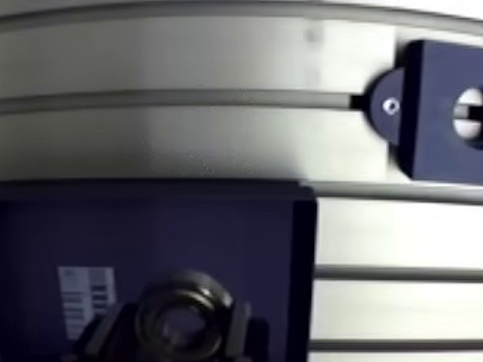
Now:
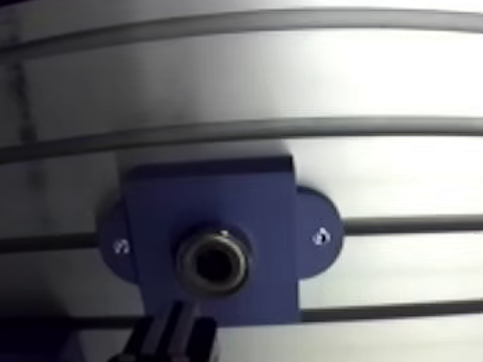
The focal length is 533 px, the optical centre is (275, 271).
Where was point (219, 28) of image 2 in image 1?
out of view
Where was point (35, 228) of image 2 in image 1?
[298, 82]
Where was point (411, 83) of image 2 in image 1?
out of view
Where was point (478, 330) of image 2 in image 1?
out of view
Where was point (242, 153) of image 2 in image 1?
out of view
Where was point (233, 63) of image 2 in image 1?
out of view
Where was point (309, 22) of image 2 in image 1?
out of view
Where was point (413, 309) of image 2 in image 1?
out of view
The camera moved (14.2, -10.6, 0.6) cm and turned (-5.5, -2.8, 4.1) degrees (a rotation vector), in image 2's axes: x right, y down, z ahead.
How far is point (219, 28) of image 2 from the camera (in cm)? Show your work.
Match in image 1: out of view, so can't triangulate
Estimated depth ≈ 21.9 cm
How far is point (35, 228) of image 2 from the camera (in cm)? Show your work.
Match in image 1: (298, 82)
Lens distortion: too large to triangulate
Estimated depth ≈ 25.6 cm
